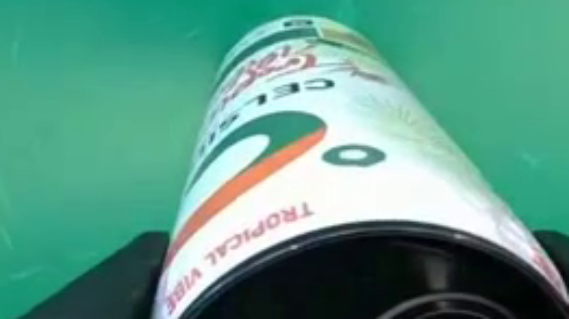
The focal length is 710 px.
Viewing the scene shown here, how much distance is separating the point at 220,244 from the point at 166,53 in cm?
14.6

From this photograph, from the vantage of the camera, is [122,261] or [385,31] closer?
[122,261]

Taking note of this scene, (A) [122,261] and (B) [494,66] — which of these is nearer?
(A) [122,261]

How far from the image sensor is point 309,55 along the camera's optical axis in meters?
0.160

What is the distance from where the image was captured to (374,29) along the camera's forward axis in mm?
222

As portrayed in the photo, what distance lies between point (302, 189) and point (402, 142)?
2.2 centimetres

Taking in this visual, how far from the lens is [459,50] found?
0.741ft

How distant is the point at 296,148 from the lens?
4.00 inches

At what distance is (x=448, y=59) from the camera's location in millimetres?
226

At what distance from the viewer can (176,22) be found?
220mm

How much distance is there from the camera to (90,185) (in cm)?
23.6

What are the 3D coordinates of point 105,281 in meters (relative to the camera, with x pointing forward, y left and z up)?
(0.088, 0.022, -0.015)

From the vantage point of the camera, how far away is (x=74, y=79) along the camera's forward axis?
0.225 m

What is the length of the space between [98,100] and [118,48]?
1.8cm

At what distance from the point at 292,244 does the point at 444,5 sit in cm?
16.1

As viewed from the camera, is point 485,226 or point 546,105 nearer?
point 485,226

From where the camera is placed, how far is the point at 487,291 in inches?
3.20

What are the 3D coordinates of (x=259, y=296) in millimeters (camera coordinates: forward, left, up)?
(80, 3, -15)

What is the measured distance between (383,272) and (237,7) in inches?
6.06

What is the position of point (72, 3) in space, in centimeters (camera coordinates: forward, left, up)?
(21.7, 6.4, 4.8)

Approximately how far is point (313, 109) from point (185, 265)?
3.9 cm
